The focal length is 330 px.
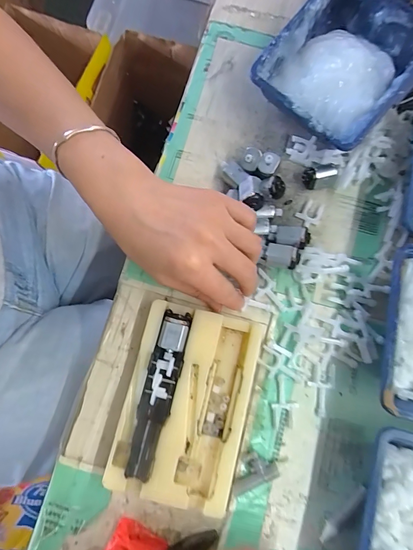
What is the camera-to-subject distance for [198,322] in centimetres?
25.3

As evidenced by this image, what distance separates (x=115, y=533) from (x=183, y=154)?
0.31m

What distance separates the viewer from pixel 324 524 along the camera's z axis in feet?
0.79

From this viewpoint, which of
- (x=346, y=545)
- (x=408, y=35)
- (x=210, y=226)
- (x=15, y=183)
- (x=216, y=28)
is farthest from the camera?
(x=15, y=183)

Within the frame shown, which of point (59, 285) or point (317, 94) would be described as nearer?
point (317, 94)

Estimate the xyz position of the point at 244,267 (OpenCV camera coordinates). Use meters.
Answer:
(0.027, -0.005, 0.225)

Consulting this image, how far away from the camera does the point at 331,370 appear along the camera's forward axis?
262mm

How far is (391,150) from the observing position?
0.923 feet

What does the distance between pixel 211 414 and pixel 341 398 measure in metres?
0.11

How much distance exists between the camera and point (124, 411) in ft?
0.79

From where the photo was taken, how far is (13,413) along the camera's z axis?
0.29 metres

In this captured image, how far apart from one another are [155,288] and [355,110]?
0.733 feet

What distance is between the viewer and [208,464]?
238 millimetres

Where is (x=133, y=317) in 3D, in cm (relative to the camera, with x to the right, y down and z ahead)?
(-6.1, 3.5, 27.2)

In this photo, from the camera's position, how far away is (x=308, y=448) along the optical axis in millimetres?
253

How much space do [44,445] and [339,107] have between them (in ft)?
1.28

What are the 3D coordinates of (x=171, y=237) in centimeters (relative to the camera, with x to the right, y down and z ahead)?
(-2.3, -2.4, 21.2)

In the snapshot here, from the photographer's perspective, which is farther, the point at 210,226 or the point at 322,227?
the point at 322,227

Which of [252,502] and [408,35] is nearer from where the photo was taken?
[252,502]

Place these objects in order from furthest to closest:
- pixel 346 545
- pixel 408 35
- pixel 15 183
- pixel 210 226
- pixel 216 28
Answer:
pixel 15 183 → pixel 216 28 → pixel 408 35 → pixel 346 545 → pixel 210 226

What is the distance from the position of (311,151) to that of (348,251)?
0.315ft

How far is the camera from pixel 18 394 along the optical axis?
289mm

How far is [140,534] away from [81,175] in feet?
0.87
